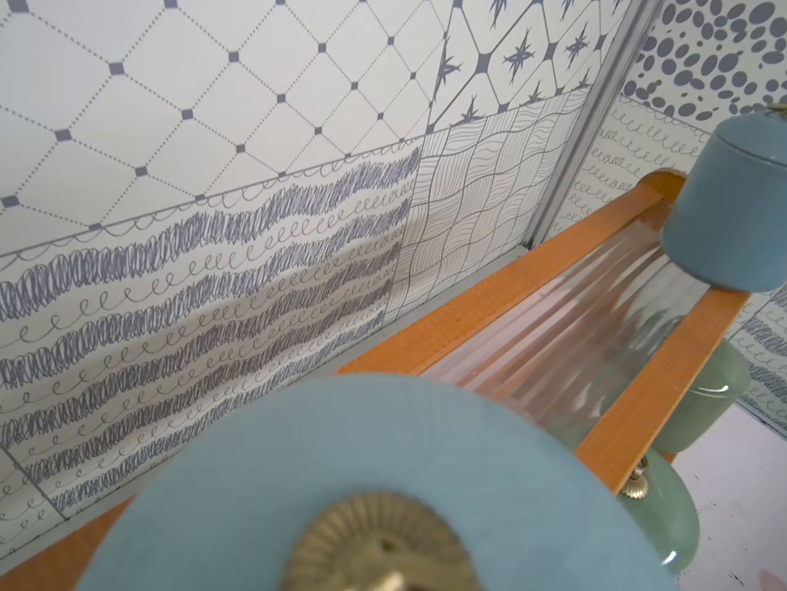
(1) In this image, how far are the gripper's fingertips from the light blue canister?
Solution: 0.273 m
